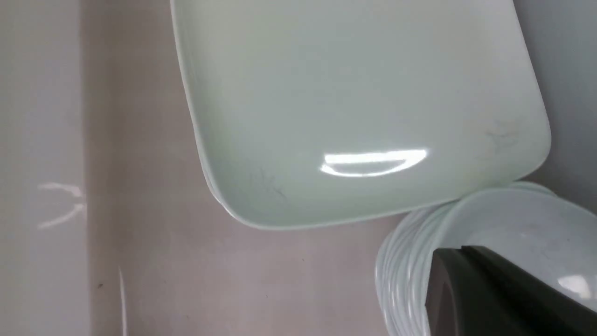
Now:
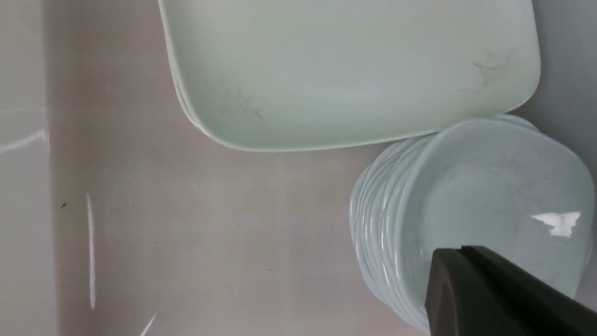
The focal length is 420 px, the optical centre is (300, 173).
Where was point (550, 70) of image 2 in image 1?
[559, 133]
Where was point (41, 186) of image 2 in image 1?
[78, 267]
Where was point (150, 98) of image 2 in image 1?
[180, 178]
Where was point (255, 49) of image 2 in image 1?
[277, 130]
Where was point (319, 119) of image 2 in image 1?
[340, 192]
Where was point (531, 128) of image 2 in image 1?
[548, 193]
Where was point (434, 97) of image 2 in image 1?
[449, 166]
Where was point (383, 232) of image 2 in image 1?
[411, 303]
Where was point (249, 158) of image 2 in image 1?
[274, 230]
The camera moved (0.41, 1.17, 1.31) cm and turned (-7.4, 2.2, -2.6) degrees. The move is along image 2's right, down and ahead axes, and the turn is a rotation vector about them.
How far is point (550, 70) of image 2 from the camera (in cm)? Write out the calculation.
Match in image 1: (559, 133)
Lens distortion: small
Without the rotation = (559, 133) rotated by (7.4, -2.2, 2.6) degrees = (545, 90)
Shift in y = 90 - 70 = 20 px
Pixels from centre = 90 - 173 = -83 px
Depth = (focal length · move down - pixels from centre · move ahead) / shift = (420 · 1.17 - (-83) · 1.31) / 20 = (491.4 - (-108.73)) / 20 = 600.13 / 20 = 30.0 cm
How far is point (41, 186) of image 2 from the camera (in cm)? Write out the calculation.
Match in image 1: (78, 267)
Lens distortion: small
Without the rotation = (78, 267) rotated by (7.4, -2.2, 2.6) degrees = (59, 202)
Shift in x = 59 - 41 = 18 px
Pixels from centre = 59 - 300 = -241 px
Depth = (focal length · move right - pixels from centre · move ahead) / shift = (420 · 0.41 - (-241) · 1.31) / 18 = (172.2 - (-315.71)) / 18 = 487.91 / 18 = 27.1 cm
